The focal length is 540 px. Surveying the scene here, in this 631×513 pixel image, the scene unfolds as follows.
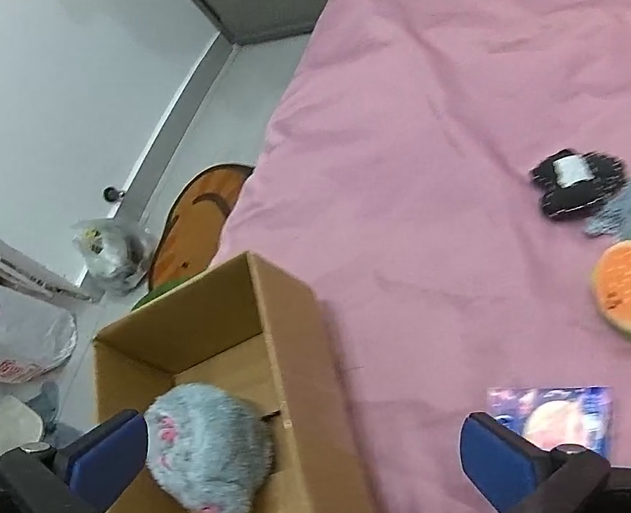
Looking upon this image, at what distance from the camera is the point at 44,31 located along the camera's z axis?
1.17 metres

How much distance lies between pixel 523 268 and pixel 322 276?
0.527ft

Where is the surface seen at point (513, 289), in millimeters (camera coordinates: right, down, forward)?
(128, 20, 336)

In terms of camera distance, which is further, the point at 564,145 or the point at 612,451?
the point at 564,145

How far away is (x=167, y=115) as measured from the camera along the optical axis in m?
1.51

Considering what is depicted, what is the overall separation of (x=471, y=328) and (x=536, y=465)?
0.26m

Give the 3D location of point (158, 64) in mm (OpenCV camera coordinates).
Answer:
(-451, -562, 1469)

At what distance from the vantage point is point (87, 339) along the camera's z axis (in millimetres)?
1322

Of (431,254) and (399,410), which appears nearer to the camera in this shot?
(399,410)

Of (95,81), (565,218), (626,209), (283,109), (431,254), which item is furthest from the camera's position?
(95,81)

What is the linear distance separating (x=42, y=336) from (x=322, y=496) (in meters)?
1.22

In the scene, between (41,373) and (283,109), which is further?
(41,373)

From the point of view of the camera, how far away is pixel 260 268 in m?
0.34

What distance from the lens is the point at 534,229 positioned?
1.133 feet

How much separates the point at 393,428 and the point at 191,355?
176mm

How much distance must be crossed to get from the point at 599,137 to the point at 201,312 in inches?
12.42

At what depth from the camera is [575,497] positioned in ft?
0.23

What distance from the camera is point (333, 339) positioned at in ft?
1.31

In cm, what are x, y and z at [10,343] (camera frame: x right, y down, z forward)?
(-74.6, 20.6, 117.5)

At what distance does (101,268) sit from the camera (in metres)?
1.25

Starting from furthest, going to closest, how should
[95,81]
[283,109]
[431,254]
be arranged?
[95,81] > [283,109] > [431,254]

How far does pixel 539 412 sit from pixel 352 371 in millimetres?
142

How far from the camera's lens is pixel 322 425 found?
1.000 ft
